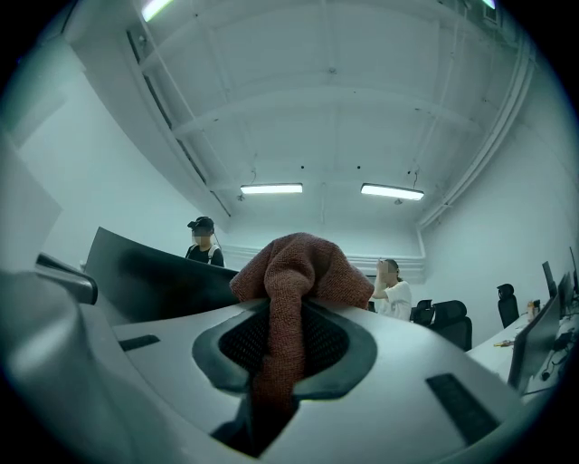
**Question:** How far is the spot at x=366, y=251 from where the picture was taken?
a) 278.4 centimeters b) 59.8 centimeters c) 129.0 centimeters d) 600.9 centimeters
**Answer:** a)

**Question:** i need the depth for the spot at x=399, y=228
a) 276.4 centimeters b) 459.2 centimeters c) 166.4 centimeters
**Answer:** a)

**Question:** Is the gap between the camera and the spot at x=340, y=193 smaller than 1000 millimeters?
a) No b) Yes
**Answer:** a)

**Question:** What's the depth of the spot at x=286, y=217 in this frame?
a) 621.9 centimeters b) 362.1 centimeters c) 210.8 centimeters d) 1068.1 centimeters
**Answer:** b)

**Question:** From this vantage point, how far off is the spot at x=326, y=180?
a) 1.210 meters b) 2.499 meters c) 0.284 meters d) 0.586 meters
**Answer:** b)

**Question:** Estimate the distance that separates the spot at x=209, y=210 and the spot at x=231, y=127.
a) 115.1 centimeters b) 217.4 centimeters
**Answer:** b)

